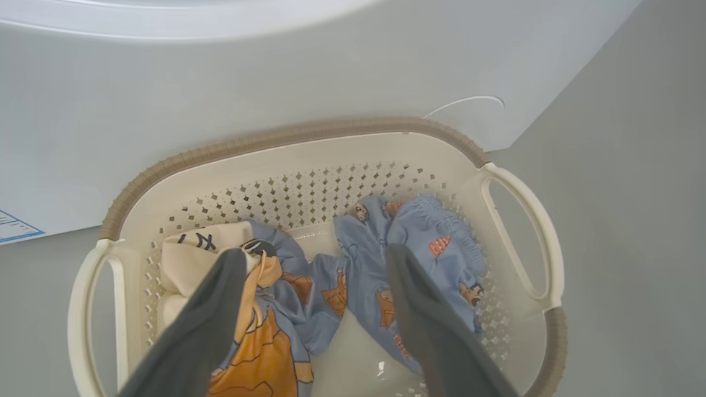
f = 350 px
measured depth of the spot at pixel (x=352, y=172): 32 centimetres
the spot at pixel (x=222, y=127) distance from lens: 25 centimetres
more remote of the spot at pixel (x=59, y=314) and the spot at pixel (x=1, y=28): The spot at pixel (x=59, y=314)
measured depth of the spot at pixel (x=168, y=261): 24 centimetres
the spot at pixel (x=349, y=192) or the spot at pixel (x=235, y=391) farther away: The spot at pixel (x=349, y=192)
